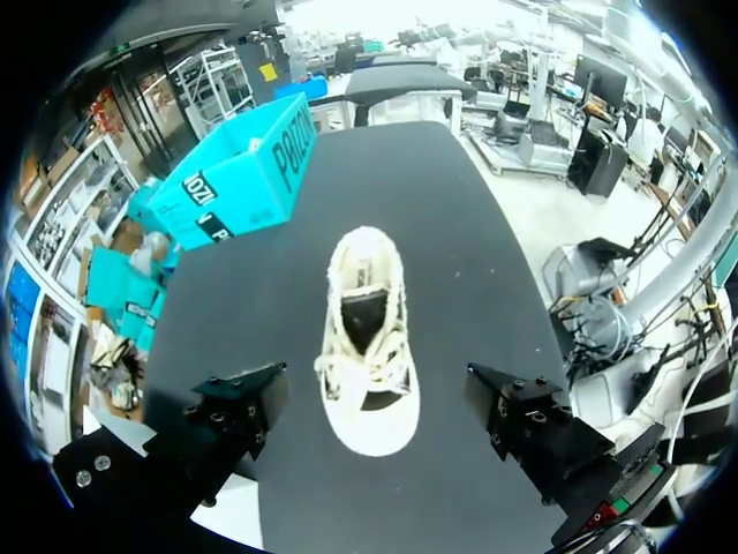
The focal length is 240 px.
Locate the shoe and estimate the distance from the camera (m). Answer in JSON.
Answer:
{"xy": [367, 347], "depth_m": 0.204}

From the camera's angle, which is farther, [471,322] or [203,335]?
[203,335]

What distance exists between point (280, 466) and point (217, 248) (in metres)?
0.409

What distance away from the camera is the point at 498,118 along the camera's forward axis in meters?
1.696

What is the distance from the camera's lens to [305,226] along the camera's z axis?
40.3 centimetres

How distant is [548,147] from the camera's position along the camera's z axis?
1315 millimetres

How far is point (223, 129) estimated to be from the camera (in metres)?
0.525

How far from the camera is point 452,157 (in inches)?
18.75

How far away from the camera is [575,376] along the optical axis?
0.710 m

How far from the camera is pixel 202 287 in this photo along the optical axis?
367 millimetres

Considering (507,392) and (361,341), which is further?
(361,341)

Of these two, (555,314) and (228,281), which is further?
(555,314)

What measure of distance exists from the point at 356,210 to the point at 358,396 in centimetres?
31.2

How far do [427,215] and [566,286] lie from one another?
2.761 feet

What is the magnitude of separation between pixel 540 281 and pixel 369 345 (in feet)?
3.688

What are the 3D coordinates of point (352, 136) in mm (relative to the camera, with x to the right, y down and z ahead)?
(-66, -405, 584)

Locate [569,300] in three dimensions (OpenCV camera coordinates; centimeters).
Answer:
(80.6, 7.1, 78.4)

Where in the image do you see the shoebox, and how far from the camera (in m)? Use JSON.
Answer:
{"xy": [236, 173], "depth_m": 0.309}

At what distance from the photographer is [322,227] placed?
39.5 centimetres
